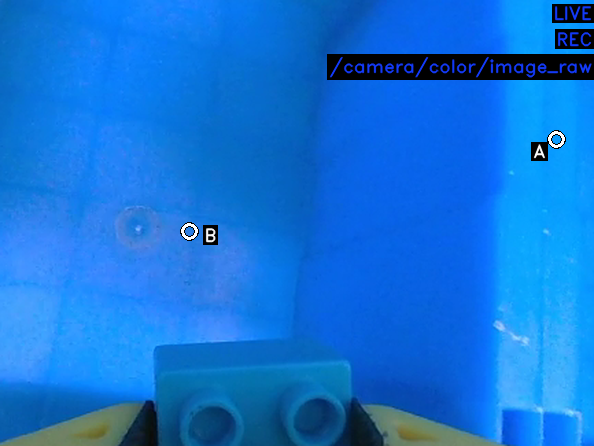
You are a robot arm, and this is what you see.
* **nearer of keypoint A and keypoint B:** keypoint A
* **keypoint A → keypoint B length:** 0.125 meters
